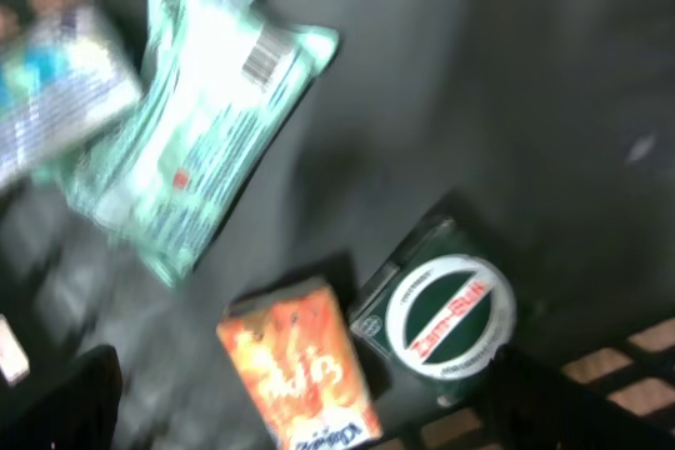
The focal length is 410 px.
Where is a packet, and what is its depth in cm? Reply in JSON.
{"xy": [25, 100], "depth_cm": 14.2}
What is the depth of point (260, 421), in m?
0.203
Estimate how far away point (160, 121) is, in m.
0.159
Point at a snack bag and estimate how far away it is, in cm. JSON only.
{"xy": [286, 343], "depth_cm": 16.8}
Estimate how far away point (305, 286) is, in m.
0.183
